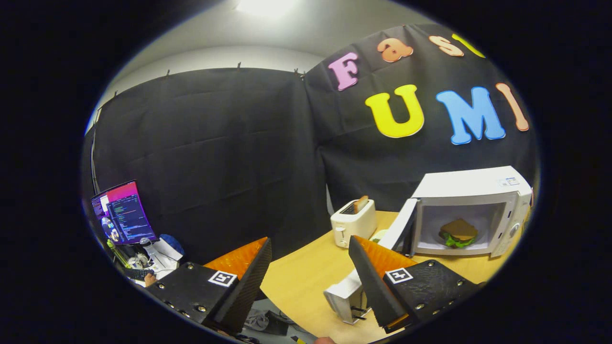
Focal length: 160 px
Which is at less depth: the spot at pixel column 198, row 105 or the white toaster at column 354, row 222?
Should be the white toaster at column 354, row 222.
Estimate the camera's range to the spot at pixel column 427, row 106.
About 52.4cm from the camera.
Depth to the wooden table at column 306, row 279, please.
I'd estimate 40.4cm.
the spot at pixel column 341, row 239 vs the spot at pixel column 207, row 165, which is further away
The farther one is the spot at pixel column 207, row 165.
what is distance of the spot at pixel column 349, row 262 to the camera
45.3cm.
